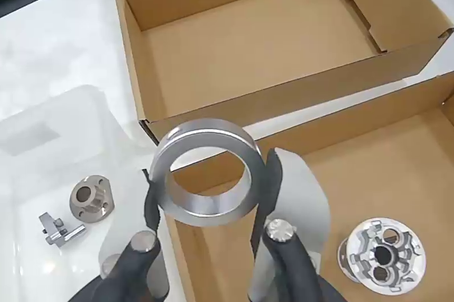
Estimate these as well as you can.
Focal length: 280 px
Ignore everything else; how wide is the flanged bushing near (91, 199) in millimeters? No need to be exact.
44 mm.

What's the camera depth reading for the flanged bushing near (91, 199) in millimeters? No need to be exact.
301 mm.

Measure the small bracket near (56, 231) to the flanged bushing near (91, 199), straight line. Give it in millimeters. No need to be exact.
49 mm.

